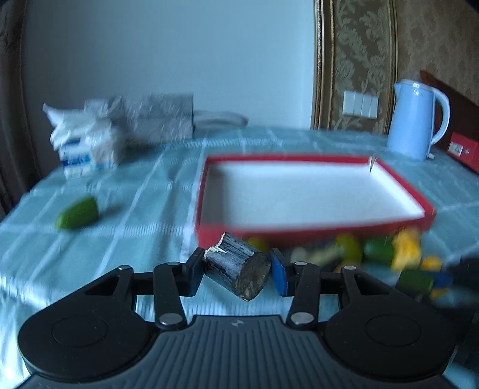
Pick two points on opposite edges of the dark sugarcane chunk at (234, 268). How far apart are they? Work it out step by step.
Physical size ≈ 3.0 cm
Opposite edges: (223, 286), (250, 245)
Apparent size = √((250 - 223)² + (286 - 245)²) = 49 px
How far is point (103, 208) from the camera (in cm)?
28.3
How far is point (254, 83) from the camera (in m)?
0.729
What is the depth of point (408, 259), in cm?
17.1
